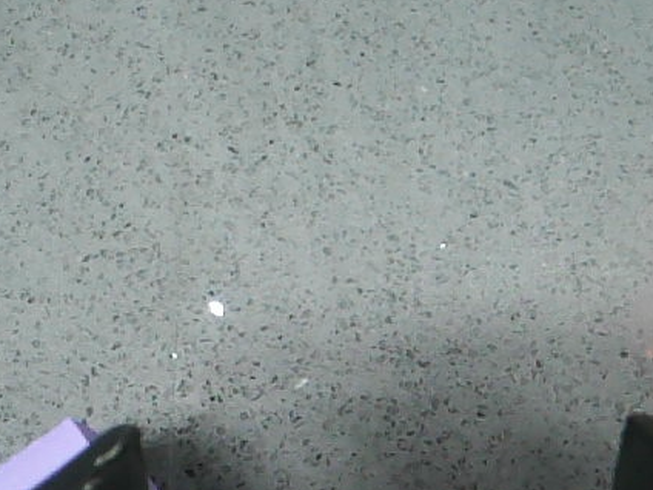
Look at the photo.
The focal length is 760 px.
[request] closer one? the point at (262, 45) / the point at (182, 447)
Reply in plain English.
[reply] Between the point at (262, 45) and the point at (182, 447), the one closer to the camera is the point at (182, 447).
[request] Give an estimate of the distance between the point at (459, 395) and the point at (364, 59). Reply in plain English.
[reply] The direct distance between the point at (459, 395) and the point at (364, 59) works out to 0.140 m.
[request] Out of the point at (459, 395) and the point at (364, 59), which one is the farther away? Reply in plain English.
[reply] Of the point at (459, 395) and the point at (364, 59), the more distant from the viewpoint is the point at (364, 59).
